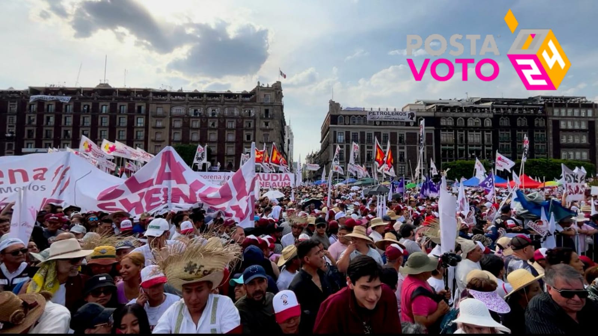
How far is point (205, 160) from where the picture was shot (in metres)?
34.8

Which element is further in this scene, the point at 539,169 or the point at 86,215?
the point at 539,169

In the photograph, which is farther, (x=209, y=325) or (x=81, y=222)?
(x=81, y=222)

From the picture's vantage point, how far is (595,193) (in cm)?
1402

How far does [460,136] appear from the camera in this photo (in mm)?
79312

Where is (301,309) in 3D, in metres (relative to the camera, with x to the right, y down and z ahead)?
(0.02, 1.34, 3.67)

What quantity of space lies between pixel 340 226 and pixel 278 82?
6846cm

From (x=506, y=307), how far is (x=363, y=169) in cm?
2914

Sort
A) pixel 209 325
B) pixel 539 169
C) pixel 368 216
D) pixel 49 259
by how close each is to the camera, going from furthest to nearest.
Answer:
pixel 539 169, pixel 368 216, pixel 49 259, pixel 209 325

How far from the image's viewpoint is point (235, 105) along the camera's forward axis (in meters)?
71.7

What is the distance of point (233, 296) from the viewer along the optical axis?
418 centimetres

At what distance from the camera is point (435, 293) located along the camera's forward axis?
357 centimetres

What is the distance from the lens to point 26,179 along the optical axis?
6.86 metres

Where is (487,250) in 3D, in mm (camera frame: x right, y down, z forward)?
(2666, 1161, 5477)

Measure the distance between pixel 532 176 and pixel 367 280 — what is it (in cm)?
7872

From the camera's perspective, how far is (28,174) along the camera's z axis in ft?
22.8

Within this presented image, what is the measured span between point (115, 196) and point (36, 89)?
78813mm

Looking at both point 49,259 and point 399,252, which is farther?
point 399,252

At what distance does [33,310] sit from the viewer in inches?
107

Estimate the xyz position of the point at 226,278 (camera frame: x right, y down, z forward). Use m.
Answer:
(-0.59, 0.90, 3.15)

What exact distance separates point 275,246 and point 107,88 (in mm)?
77148

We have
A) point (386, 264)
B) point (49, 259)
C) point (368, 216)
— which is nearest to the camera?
point (49, 259)

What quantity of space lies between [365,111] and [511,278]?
75.2 meters
